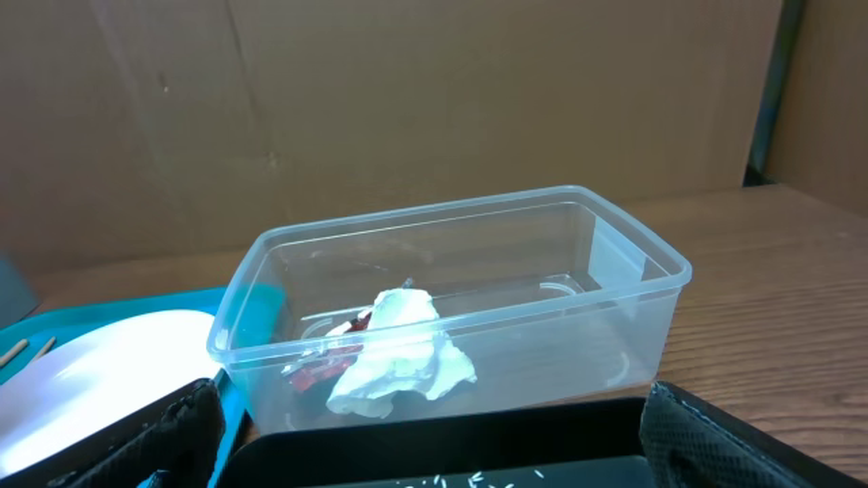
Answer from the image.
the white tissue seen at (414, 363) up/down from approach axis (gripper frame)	Down 0.120 m
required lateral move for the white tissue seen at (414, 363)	Left
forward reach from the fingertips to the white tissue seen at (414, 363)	0.156 m
